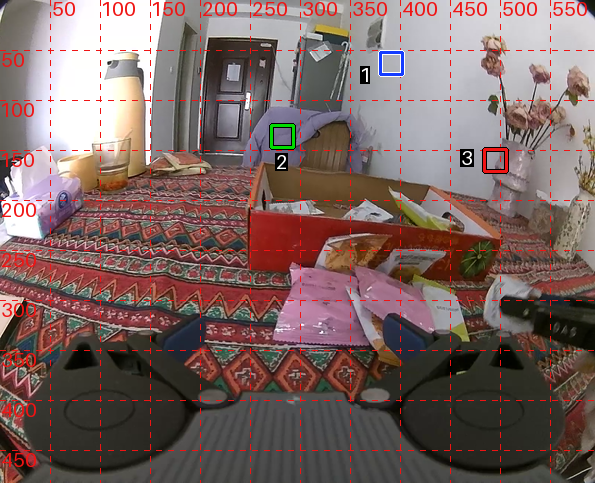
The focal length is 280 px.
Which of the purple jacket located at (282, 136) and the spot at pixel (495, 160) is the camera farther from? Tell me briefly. Probably the purple jacket located at (282, 136).
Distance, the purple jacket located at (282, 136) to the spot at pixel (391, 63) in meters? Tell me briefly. roughly 1.24 metres
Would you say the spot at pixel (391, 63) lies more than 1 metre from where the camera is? Yes
